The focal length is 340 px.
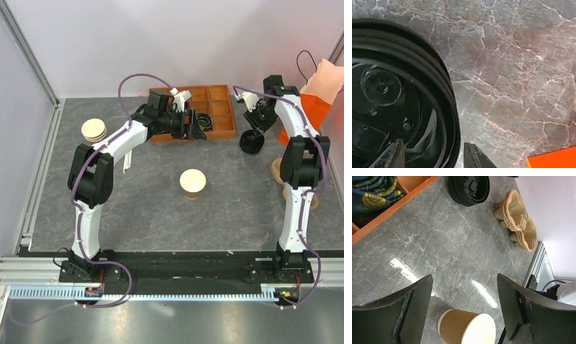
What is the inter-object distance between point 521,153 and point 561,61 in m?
0.071

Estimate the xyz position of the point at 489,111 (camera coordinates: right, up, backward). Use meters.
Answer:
(0.016, -0.018, -0.220)

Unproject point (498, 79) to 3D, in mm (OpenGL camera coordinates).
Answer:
(21, 3, -211)

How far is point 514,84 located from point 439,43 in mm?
55

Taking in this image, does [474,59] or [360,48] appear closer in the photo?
[360,48]

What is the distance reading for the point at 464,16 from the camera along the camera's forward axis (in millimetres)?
190

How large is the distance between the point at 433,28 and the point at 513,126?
0.087 m

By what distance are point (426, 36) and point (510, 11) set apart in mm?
49

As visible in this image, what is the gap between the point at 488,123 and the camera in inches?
8.79

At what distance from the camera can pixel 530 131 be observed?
23.2 cm

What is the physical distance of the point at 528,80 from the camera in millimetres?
215

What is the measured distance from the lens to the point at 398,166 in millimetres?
120

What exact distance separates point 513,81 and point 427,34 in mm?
61

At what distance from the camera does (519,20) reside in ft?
0.646

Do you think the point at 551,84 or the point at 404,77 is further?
the point at 551,84

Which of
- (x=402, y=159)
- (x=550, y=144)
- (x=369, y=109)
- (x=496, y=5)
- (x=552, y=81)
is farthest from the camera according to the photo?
(x=550, y=144)

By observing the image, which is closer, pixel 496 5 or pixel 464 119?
pixel 496 5

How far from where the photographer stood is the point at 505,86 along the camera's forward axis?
0.701 ft

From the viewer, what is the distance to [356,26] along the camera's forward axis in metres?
0.159

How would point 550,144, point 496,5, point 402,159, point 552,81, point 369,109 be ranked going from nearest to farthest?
point 402,159, point 369,109, point 496,5, point 552,81, point 550,144

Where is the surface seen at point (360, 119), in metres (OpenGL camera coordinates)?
(-0.049, -0.017, -0.158)

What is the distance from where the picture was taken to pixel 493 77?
0.687 feet

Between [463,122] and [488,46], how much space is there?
0.173ft
